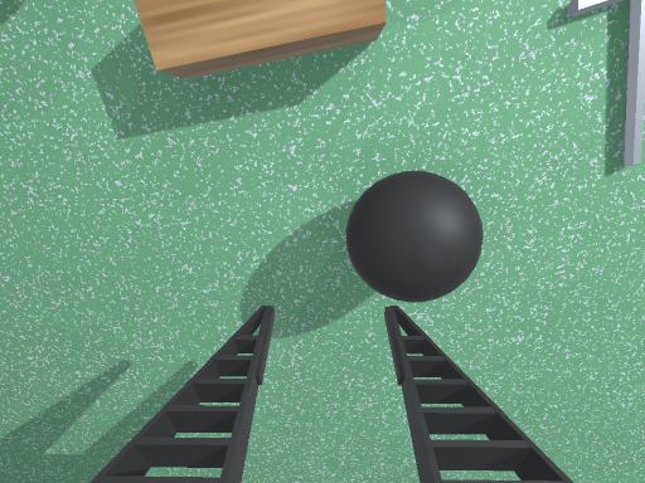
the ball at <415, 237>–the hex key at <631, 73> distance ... 0.144 meters
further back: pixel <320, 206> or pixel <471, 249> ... Pixel <320, 206>
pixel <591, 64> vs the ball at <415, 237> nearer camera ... The ball at <415, 237>
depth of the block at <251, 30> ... 0.131 meters
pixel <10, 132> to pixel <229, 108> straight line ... 0.126 meters
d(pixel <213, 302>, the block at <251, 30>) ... 0.160 meters
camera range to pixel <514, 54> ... 0.157 meters
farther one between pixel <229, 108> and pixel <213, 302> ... Pixel <213, 302>
